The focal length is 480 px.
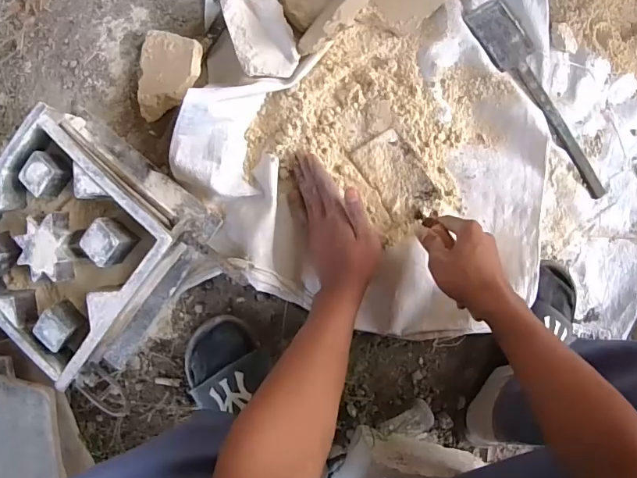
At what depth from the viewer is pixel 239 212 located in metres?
0.593

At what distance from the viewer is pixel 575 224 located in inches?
24.63

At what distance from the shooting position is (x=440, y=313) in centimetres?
57.7

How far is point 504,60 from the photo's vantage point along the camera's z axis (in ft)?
1.974

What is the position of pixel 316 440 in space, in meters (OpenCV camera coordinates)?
(-0.003, 0.172, 0.385)

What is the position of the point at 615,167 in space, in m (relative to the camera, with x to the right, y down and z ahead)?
(0.449, -0.109, 0.626)

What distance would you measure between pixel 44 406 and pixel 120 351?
13.5 cm

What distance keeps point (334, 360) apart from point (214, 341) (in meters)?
0.201

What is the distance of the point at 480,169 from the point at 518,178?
0.057m

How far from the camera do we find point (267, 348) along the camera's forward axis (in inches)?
24.42

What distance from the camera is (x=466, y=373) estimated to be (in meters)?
0.640

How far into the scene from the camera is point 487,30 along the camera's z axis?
23.54 inches

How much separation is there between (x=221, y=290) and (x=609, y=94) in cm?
64.4

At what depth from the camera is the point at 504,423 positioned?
0.542 metres

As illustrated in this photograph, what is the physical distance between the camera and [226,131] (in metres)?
0.551

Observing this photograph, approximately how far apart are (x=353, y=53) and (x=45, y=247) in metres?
0.450

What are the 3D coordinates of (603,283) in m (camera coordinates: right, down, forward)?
(0.425, 0.068, 0.629)

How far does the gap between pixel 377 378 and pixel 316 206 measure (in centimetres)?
24.2
